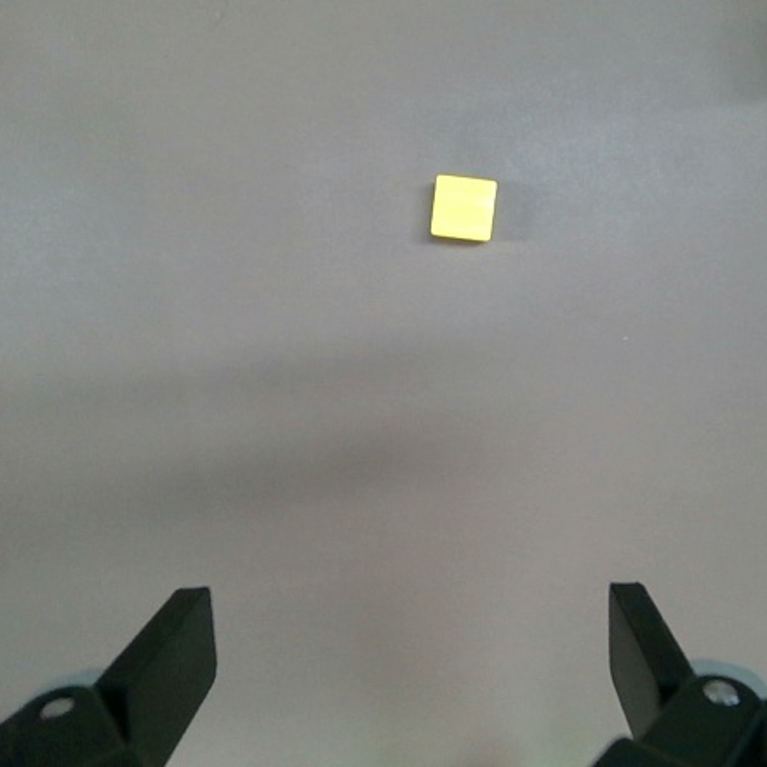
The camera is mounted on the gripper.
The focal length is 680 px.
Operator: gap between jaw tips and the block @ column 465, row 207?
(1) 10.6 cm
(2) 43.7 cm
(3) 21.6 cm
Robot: 2
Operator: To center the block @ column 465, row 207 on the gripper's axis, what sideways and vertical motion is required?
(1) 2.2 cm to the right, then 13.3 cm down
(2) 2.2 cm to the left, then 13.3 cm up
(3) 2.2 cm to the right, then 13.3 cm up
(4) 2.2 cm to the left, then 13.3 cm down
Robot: 3
